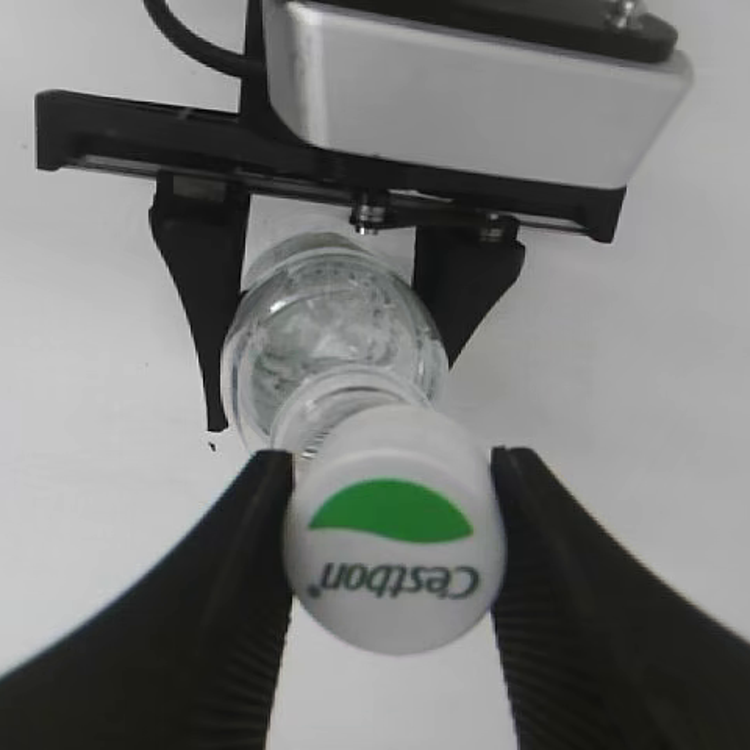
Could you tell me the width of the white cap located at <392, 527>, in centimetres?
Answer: 2.9 cm
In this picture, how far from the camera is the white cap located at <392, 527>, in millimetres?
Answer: 101 mm
